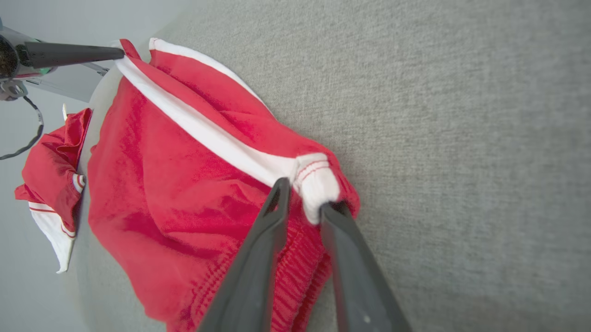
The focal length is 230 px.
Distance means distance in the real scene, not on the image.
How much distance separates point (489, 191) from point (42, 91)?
1178mm

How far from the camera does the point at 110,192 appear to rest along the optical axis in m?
0.206

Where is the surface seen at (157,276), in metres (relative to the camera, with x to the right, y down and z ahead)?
(-0.089, 0.072, 0.146)

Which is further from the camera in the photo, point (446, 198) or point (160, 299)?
point (160, 299)

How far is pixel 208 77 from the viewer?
0.177m

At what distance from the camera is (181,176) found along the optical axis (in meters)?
0.159

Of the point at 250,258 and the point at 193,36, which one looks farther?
the point at 193,36

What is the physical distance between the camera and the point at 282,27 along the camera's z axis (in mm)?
158

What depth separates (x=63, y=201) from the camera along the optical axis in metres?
0.354

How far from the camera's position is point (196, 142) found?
162mm

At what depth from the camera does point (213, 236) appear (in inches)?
5.30

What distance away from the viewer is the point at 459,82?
0.091 meters

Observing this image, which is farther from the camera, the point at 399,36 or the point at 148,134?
the point at 148,134

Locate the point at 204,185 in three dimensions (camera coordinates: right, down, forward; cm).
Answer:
(-5.6, 1.2, 14.2)

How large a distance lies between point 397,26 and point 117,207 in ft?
0.814

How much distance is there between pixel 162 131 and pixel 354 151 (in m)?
0.162

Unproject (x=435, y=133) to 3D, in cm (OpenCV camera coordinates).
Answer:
(5.7, -1.3, 9.2)

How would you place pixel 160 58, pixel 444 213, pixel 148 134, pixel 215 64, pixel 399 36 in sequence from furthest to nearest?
pixel 160 58
pixel 148 134
pixel 215 64
pixel 399 36
pixel 444 213

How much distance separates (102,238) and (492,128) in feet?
0.882

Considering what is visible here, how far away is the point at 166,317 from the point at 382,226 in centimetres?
13.8

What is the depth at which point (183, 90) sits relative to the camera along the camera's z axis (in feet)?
0.556

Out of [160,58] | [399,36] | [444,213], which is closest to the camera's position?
[444,213]

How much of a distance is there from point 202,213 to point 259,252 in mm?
87
